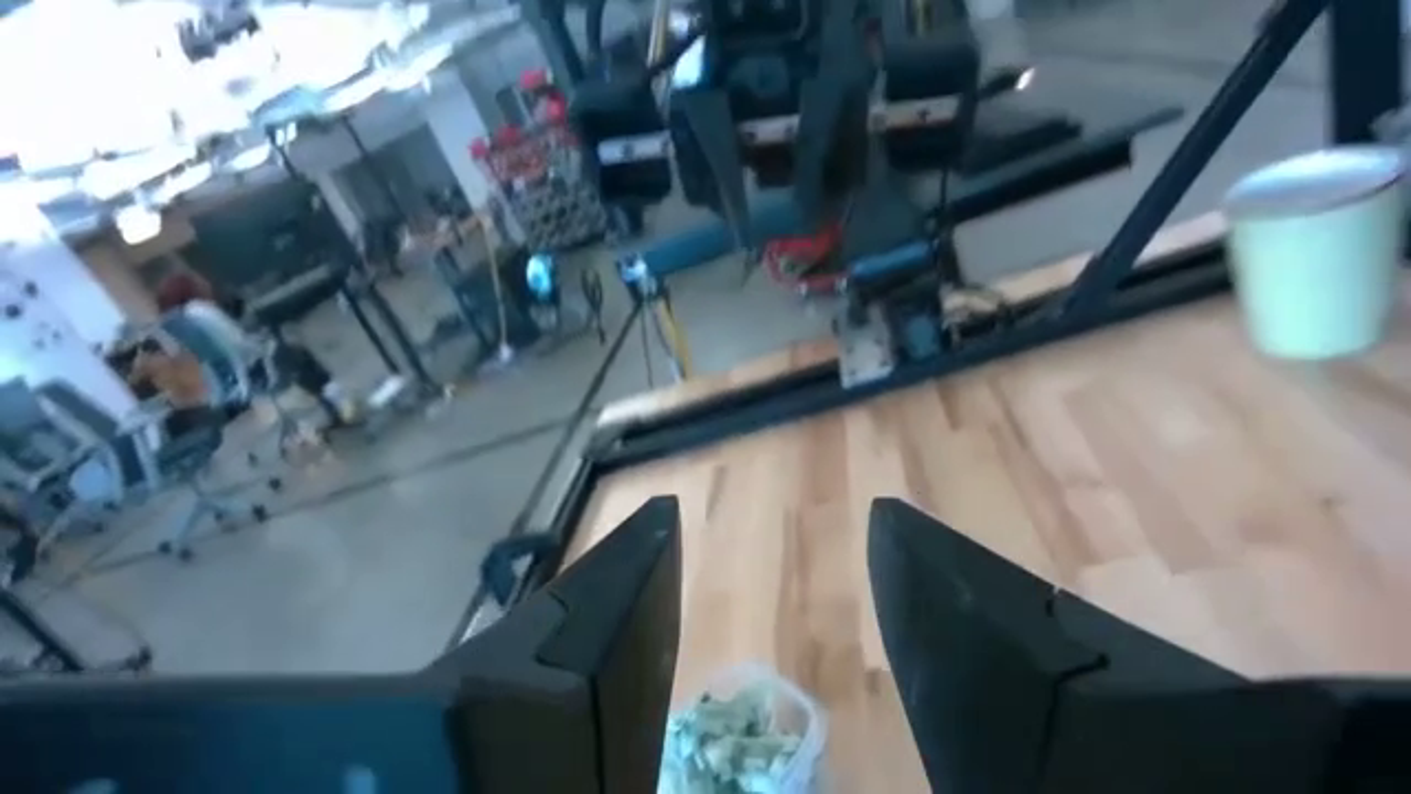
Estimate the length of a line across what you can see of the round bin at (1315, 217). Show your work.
True span ~ 14.1 cm
Edge pixels: (1309, 153), (1334, 355)
Span in pixels = sqrt((1334 - 1309)**2 + (355 - 153)**2) = 204 px
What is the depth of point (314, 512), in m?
3.508
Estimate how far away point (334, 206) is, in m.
3.822
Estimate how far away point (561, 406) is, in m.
3.439
